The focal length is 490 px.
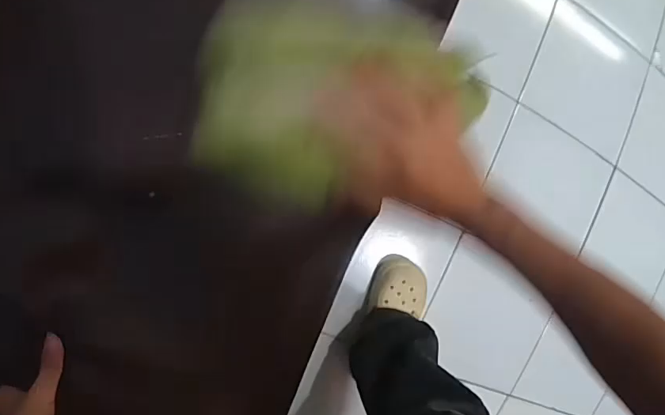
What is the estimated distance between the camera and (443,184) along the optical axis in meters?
0.373

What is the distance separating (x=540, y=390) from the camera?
1056 mm

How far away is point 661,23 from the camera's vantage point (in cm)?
98.7

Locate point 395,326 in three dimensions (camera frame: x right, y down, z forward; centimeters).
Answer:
(11.6, 22.0, 87.8)

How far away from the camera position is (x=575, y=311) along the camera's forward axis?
311 mm

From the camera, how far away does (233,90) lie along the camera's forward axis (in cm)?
31.3

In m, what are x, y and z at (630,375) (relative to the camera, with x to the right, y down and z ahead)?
(0.199, 0.103, 0.264)

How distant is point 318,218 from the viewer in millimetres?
389

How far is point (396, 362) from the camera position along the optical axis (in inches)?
32.66

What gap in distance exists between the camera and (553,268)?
322 millimetres

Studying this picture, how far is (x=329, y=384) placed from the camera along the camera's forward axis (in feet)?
3.178
